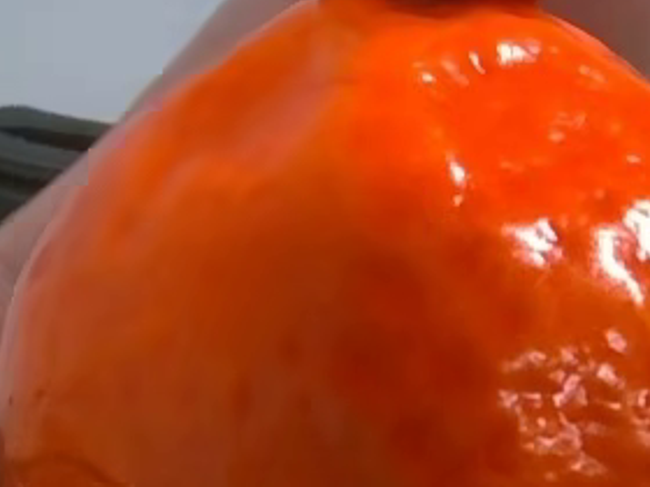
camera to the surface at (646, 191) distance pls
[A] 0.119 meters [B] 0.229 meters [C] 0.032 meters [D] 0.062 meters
D
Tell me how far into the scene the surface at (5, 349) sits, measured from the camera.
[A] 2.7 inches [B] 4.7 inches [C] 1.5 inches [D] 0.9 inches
A
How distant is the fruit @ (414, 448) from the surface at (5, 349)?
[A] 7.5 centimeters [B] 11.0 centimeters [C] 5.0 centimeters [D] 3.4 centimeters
D
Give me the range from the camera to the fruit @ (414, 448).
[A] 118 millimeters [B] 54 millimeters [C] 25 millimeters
B
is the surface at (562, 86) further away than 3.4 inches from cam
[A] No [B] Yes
A
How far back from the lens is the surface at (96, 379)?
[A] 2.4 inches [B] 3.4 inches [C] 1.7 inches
A
